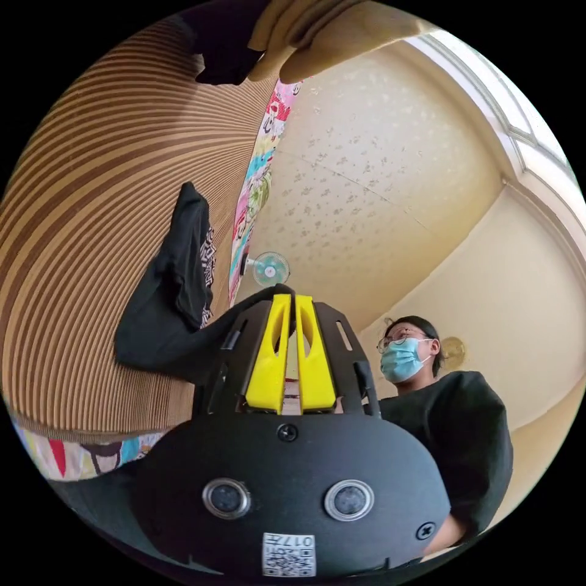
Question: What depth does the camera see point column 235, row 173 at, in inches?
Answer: Maybe 23.2 inches.

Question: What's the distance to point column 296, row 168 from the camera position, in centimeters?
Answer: Somewhere near 136.1 centimeters.

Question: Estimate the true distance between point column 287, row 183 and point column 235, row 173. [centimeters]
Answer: roughly 109.3 centimeters

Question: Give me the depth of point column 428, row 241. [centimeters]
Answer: About 199.0 centimeters.

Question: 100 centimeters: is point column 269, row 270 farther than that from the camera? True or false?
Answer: true

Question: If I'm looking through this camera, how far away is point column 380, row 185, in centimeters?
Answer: Around 144.8 centimeters.

